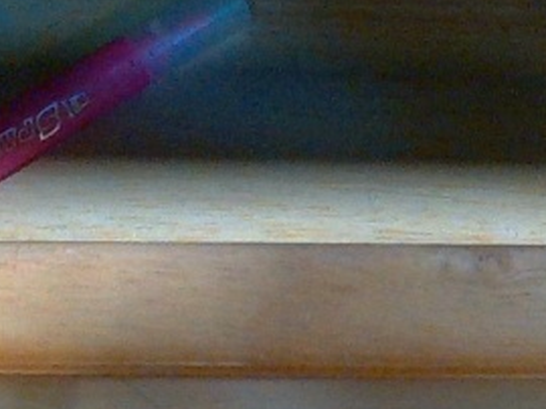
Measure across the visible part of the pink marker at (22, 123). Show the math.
True size ≈ 1.4 cm
Edge pixels: (12, 105), (40, 154)
Size in the image = √((40 − 12)² + (154 − 105)²) = 56 px
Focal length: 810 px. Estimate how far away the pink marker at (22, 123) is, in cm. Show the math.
Distance = focal length × true size / size in the image = 810 × 1.4 / 56 = 20.2 cm
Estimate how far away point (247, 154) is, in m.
0.202
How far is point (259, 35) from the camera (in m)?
0.219
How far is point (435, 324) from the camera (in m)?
0.074
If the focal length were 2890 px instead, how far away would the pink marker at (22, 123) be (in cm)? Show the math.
Distance = focal length × true size / size in the image = 2890 × 1.4 / 56 = 72.2 cm
